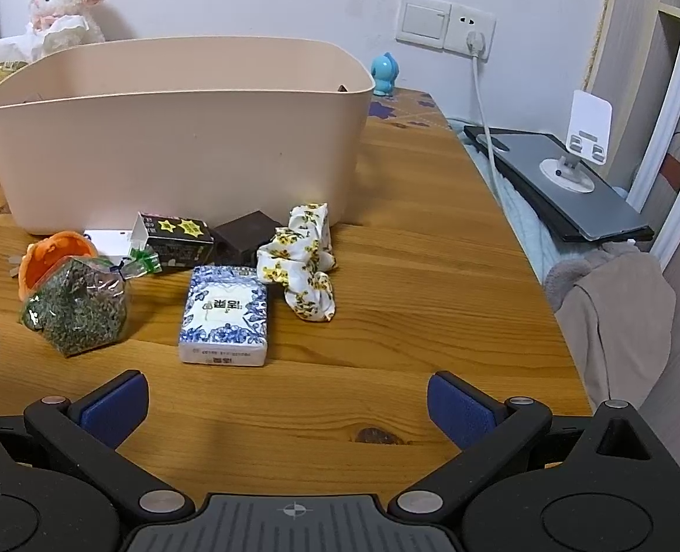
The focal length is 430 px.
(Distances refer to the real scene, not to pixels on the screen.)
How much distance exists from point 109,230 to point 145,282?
5.4 centimetres

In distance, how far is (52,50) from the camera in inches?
20.24

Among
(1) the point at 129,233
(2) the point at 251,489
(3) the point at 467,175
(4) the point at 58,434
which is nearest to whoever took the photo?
(4) the point at 58,434

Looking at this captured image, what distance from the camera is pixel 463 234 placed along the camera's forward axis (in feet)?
1.22

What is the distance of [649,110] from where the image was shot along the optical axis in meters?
0.69

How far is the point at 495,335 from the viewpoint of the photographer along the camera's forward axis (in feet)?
0.92

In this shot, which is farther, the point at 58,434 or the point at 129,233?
the point at 129,233

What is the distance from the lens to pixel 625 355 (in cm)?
45.9

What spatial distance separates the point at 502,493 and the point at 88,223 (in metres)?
0.31

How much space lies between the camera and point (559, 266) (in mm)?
480

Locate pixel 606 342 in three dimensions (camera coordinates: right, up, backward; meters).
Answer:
(0.327, -0.081, -0.457)

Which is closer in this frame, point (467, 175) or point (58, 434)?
point (58, 434)

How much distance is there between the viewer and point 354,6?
634mm

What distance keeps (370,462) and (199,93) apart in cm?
22.3

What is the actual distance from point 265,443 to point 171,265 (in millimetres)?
139

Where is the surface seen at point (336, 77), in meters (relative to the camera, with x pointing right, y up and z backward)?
(0.000, 0.190, -0.388)

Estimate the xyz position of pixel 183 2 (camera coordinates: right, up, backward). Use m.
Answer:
(-0.257, 0.475, -0.608)

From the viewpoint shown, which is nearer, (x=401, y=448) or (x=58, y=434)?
(x=58, y=434)

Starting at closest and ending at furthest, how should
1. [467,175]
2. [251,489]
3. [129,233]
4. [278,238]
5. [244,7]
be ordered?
[251,489]
[278,238]
[129,233]
[467,175]
[244,7]

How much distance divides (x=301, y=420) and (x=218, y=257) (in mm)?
126

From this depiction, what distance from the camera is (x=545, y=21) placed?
2.086 ft

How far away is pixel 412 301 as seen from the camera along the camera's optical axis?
0.971ft

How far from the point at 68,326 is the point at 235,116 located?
157 mm
